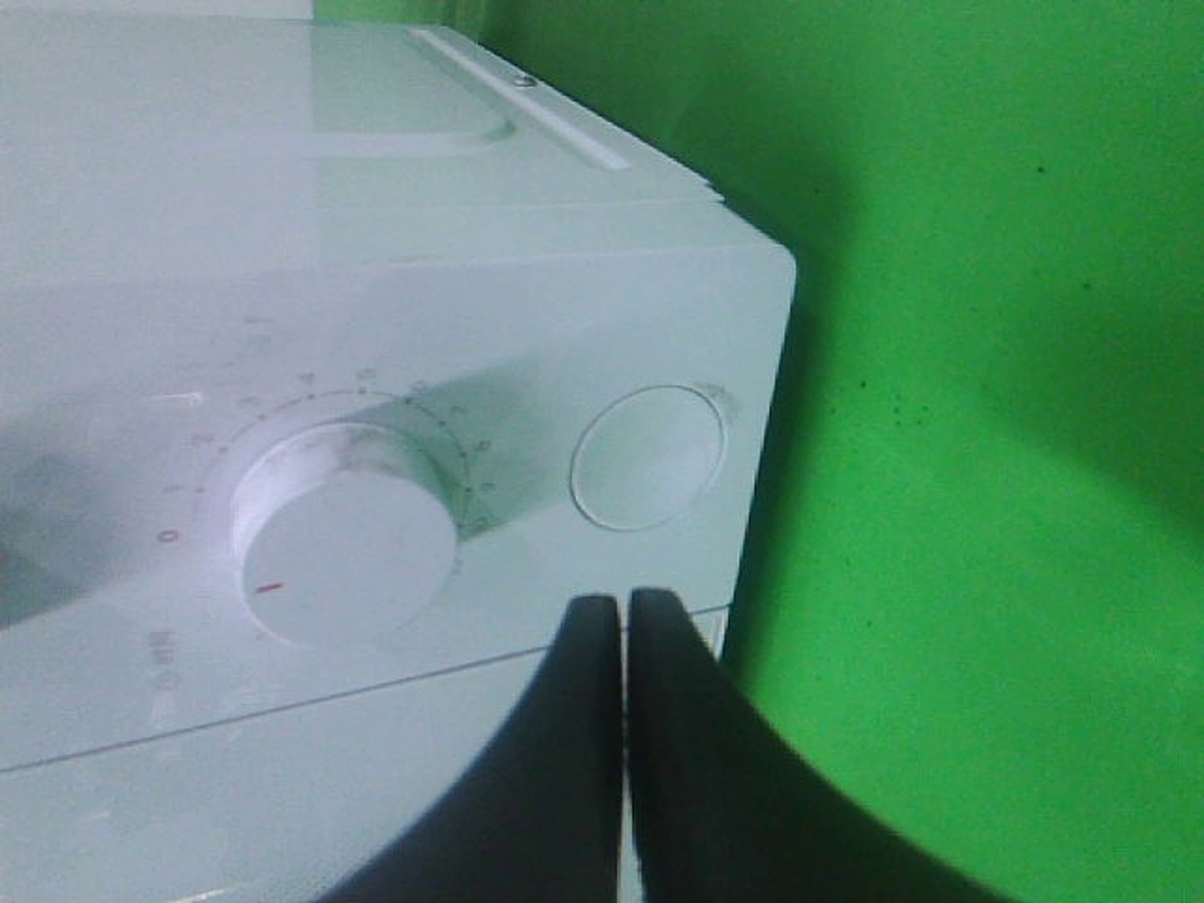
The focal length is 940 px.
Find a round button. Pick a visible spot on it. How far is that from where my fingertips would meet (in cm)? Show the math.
Where the fingertips would meet: pixel (604, 661), depth ≈ 12.0 cm
Round button: pixel (649, 458), depth ≈ 19.0 cm
Ahead = object depth − fingertip depth = 19.0 − 12.0 = 7.0 cm
Right of the fingertips ≈ 0.9 cm
Down from the fingertips ≈ -2.3 cm
Total distance = √(ahead² + right² + down²) = √(7.0² + 0.9² + (-2.3)²) = 7.4 cm
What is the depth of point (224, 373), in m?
0.15
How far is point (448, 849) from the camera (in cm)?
6.5
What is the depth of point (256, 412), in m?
0.16
